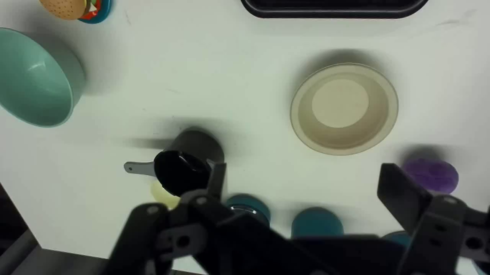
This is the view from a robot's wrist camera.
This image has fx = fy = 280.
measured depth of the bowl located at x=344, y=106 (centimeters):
45.9
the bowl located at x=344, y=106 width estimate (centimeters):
15.6
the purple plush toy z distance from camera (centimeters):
43.4
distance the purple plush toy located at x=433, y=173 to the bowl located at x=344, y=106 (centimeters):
16.8
